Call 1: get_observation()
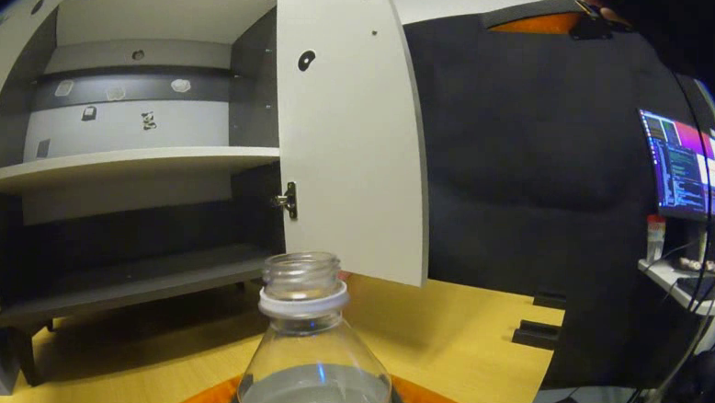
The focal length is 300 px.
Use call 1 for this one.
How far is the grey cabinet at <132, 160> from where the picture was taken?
29.5cm

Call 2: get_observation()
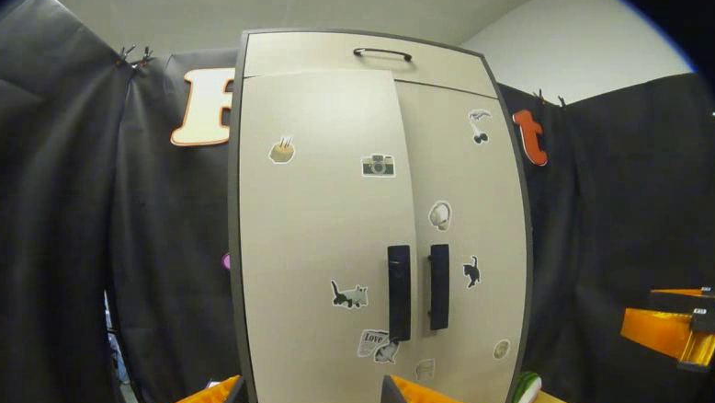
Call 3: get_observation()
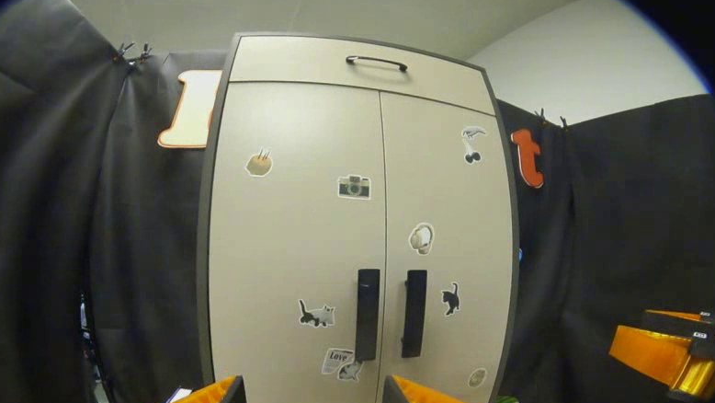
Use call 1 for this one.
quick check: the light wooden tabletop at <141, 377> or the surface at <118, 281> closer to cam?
the light wooden tabletop at <141, 377>

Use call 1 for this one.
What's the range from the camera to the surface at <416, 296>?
61.3cm

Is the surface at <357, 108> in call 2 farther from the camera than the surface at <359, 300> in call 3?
yep

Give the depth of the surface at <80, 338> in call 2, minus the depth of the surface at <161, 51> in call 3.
-37.0cm

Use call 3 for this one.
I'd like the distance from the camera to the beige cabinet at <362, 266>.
37.7cm

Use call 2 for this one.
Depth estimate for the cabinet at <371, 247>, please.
40.0cm

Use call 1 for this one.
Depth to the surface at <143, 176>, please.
44.3cm

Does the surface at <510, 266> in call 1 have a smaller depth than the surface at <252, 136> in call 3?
nope

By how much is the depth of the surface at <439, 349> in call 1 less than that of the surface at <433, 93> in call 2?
9.2cm

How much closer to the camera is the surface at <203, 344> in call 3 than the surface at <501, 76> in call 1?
85.5cm

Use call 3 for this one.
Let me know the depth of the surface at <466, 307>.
40.1cm

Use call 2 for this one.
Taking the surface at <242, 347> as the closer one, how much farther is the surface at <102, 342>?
8.7cm

